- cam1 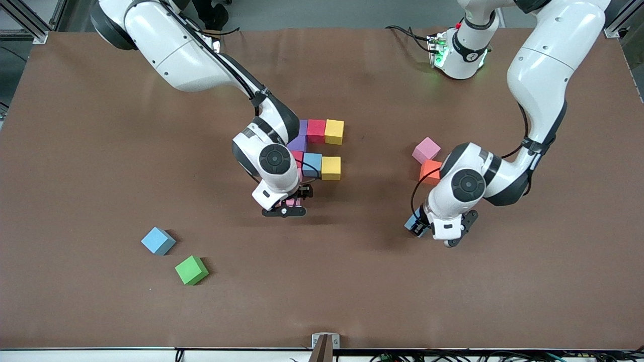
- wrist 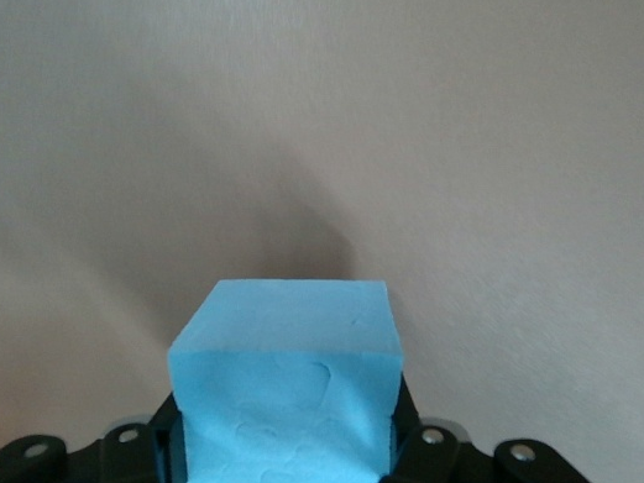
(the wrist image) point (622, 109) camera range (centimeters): 18.7
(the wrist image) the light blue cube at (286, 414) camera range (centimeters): 12.4
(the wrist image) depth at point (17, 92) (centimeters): 18.7
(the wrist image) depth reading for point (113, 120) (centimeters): 18.9
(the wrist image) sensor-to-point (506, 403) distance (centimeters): 21.2
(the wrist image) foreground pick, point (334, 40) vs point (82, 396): point (334, 40)
